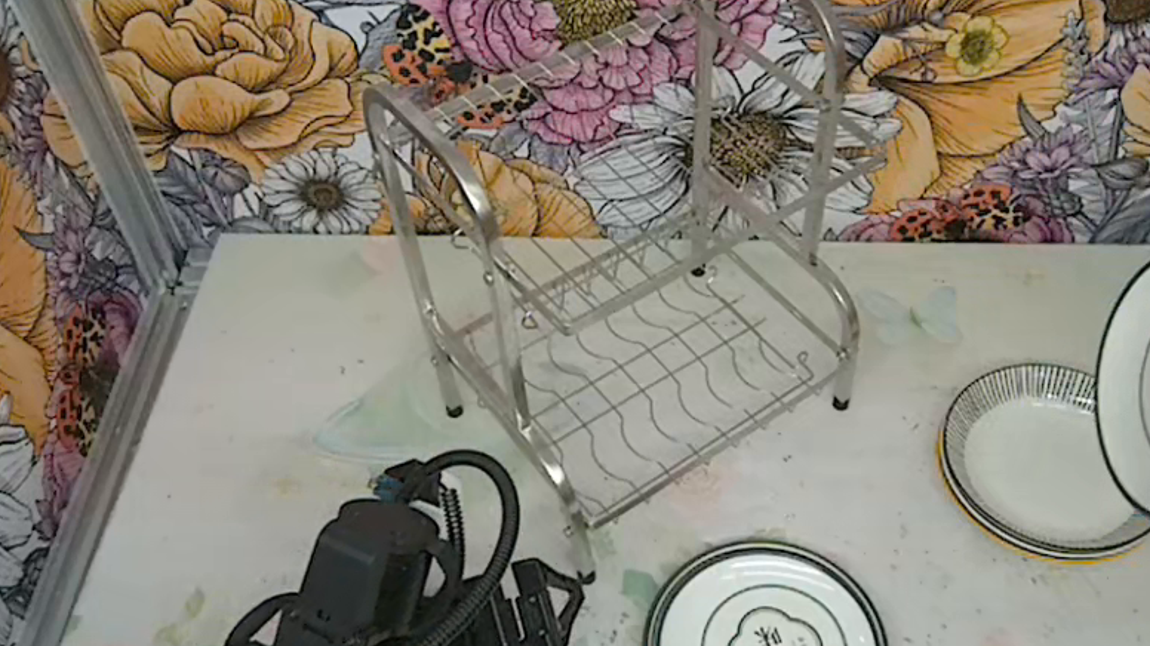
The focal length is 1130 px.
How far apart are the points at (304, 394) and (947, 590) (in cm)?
64.4
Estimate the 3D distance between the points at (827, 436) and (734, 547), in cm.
17.5
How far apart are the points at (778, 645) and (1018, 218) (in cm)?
60.5
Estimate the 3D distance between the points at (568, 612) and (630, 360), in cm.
36.9
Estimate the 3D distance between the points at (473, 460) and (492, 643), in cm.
11.8
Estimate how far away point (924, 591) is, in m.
0.982
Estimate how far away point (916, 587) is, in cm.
98.6
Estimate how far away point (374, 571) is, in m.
0.590
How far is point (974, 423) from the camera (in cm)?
105.0
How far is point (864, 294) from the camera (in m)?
1.219
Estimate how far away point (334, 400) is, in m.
1.121
